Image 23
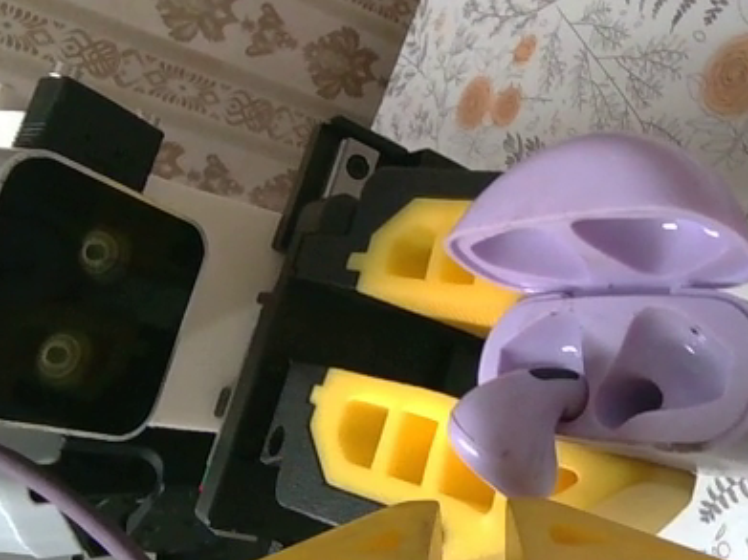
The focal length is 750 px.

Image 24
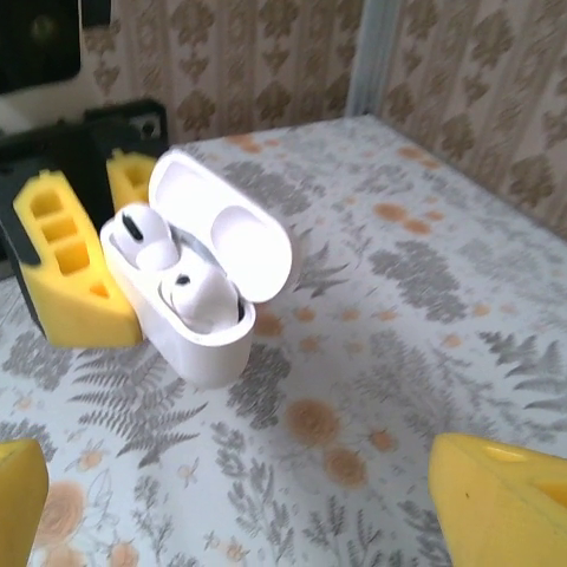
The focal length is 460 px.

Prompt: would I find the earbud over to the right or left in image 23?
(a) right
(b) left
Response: a

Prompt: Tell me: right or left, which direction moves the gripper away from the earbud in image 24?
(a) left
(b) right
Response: b

